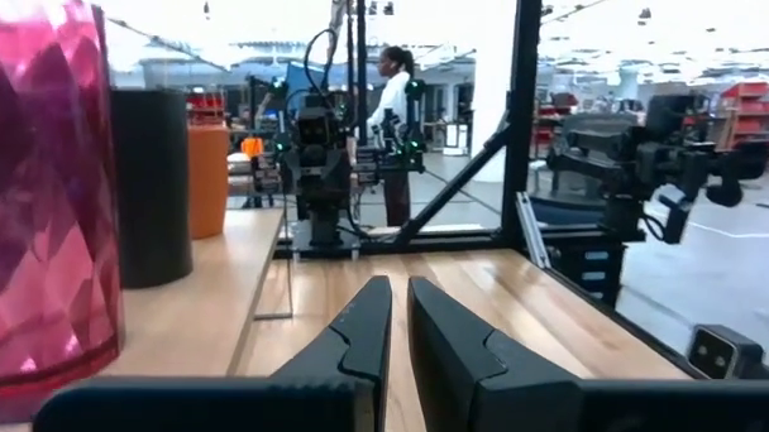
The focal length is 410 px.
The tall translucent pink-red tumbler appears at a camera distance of 6 inches.
